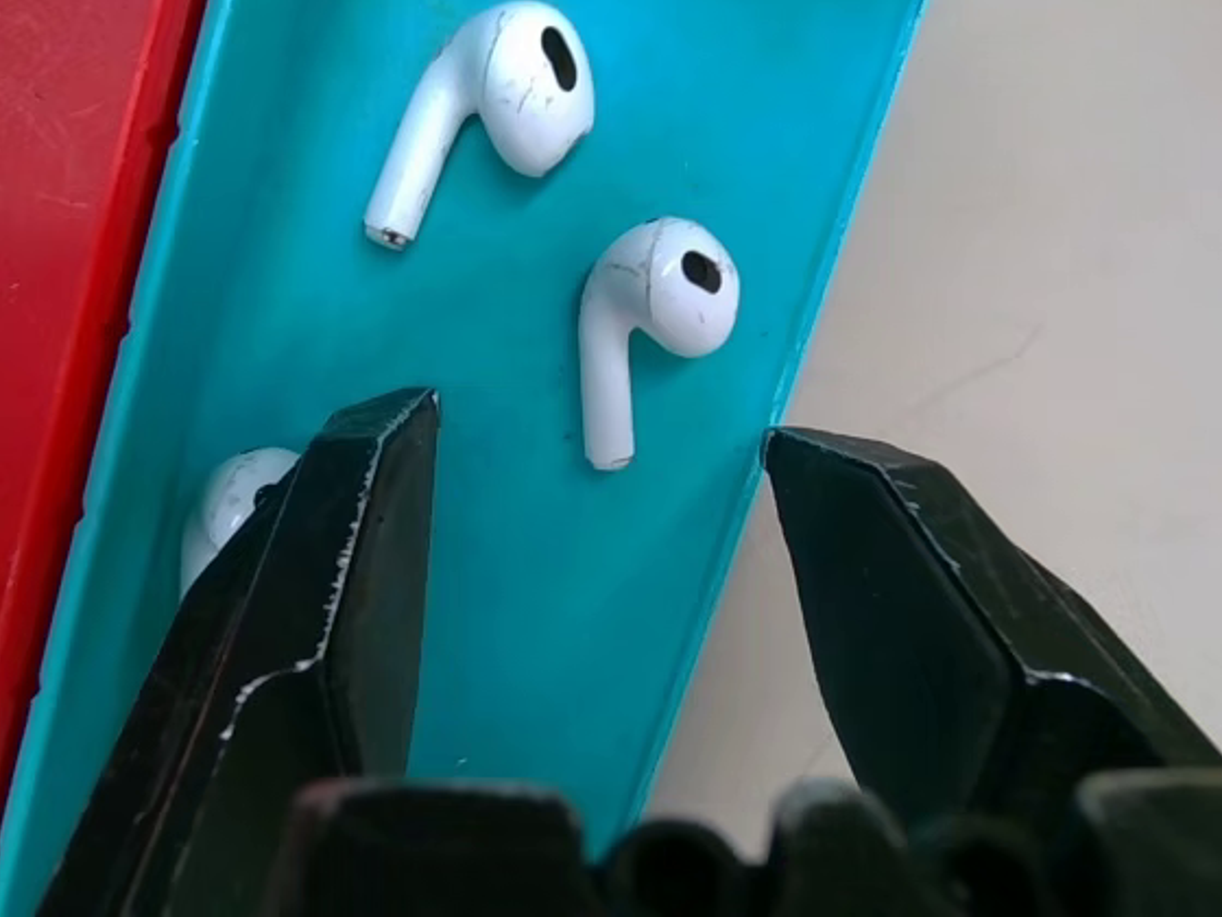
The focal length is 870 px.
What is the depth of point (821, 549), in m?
0.094
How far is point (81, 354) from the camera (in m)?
0.082
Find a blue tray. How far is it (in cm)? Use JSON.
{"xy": [745, 5], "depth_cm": 10.4}
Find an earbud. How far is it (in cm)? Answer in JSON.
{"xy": [511, 66], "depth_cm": 8.9}
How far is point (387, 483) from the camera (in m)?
0.081
